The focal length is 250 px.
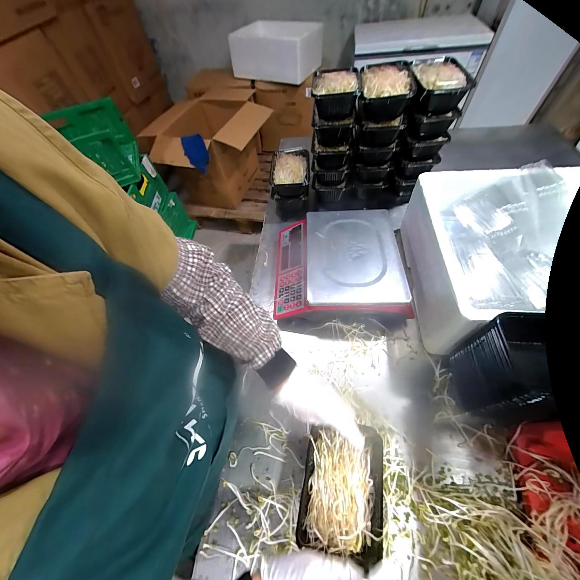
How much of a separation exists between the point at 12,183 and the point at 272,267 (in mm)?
579

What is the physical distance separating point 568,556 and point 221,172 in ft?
6.420

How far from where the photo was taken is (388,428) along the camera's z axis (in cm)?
47.7

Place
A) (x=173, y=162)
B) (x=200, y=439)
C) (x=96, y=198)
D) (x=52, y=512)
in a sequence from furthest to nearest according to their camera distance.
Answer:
(x=173, y=162)
(x=200, y=439)
(x=96, y=198)
(x=52, y=512)

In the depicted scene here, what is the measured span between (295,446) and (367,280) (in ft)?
1.214

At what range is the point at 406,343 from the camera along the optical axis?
57.4 cm

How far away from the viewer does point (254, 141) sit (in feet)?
6.595

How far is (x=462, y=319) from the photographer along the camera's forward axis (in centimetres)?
41.4

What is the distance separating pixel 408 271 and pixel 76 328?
72.5 cm

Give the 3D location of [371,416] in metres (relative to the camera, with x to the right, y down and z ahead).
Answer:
(0.163, 0.251, 0.489)

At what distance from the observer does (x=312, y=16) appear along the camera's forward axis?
67.67 inches

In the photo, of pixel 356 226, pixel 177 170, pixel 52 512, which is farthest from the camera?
pixel 177 170

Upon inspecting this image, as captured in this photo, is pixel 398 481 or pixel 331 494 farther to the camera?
pixel 398 481

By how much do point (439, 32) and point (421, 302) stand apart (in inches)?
75.06

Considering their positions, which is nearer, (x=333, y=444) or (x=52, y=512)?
(x=52, y=512)

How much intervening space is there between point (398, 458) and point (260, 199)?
6.441ft

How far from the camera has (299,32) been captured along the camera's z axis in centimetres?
170.9

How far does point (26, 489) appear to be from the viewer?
12.6 cm

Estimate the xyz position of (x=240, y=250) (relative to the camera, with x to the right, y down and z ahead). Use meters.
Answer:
(-0.403, -0.317, 1.990)

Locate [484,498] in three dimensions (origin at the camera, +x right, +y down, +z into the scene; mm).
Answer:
(332, 356, 418)

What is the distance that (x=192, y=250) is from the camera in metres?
0.336

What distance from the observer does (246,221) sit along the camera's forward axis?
190.4cm

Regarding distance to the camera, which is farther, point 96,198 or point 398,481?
point 398,481
